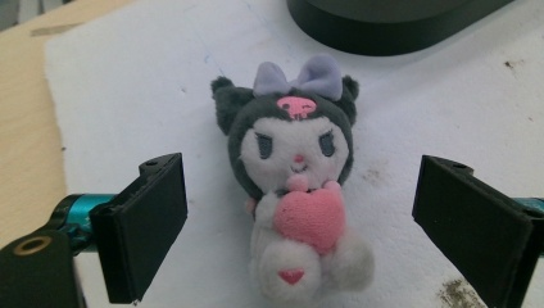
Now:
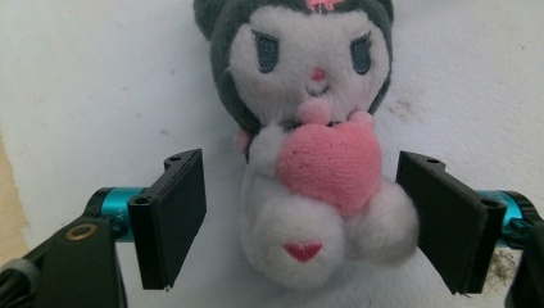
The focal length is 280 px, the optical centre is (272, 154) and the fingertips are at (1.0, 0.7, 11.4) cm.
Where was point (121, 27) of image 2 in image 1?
[161, 124]
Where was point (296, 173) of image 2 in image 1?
[285, 224]
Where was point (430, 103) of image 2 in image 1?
[394, 170]
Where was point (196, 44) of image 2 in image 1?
[216, 135]
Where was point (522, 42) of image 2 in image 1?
[457, 123]
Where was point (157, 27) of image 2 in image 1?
[187, 124]
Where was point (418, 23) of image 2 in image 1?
[380, 112]
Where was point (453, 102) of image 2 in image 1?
[411, 169]
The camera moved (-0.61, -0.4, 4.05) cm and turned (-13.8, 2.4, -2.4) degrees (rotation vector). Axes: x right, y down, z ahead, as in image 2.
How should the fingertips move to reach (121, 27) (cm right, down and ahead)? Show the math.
In image 1: (161, 124)
Lens distortion: small, but the shift is too small to rely on once the turn is undone
Depth by eye ~ 14.7 cm
Right of the camera = (x - centre x) * depth / focal length = (121 - 272) * 14.7 / 280 = -7.9 cm
Down from the camera = (y - centre y) * depth / focal length = (27 - 154) * 14.7 / 280 = -6.7 cm
From the fingertips = (right, down, depth) - fingertips = (-7.9, -6.7, 14.7) - (1.0, 0.7, 11.4) = (-8.9, -7.4, 3.3) cm
Would closing now pinch that exact spot? no
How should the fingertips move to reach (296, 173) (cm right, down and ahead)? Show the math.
In image 1: (285, 224)
Lens distortion: small
Corrected for the turn = (285, 224) rotated by (13.8, -2.4, 2.4) degrees = (272, 155)
Disparity in x = 272 - 296 = -24 px
Pixels from centre = 272 - 272 = 0 px
Depth = (focal length * move right - pixels from centre * move ahead) / disparity = (280 * (-0.61) - 0 * 4.05) / (-24) = (-170.8 - 0) / (-24) = -170.8 / (-24) = 7.1 cm
Right of the camera = (x - centre x) * depth / focal length = (296 - 272) * 7.1 / 280 = 0.6 cm
Down from the camera = (y - centre y) * depth / focal length = (173 - 154) * 7.1 / 280 = 0.5 cm
From the fingertips = (right, down, depth) - fingertips = (0.6, 0.5, 7.1) - (1.0, 0.7, 11.4) = (-0.4, -0.2, -4.3) cm
Would closing now pinch that exact spot? maybe
